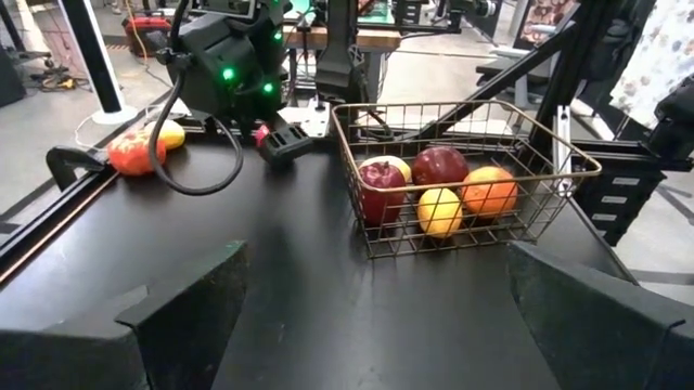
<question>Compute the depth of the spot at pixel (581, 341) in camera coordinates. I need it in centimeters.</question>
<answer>approx. 7.6cm</answer>
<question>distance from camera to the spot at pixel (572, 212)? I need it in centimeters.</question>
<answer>approx. 52.3cm</answer>
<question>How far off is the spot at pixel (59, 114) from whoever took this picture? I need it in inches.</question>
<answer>approx. 111.4in</answer>
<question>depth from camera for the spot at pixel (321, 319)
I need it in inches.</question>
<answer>approx. 14.2in</answer>
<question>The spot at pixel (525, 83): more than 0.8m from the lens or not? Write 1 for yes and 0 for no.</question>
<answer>1</answer>
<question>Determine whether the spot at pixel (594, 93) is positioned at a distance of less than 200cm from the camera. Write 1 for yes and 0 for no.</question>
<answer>0</answer>
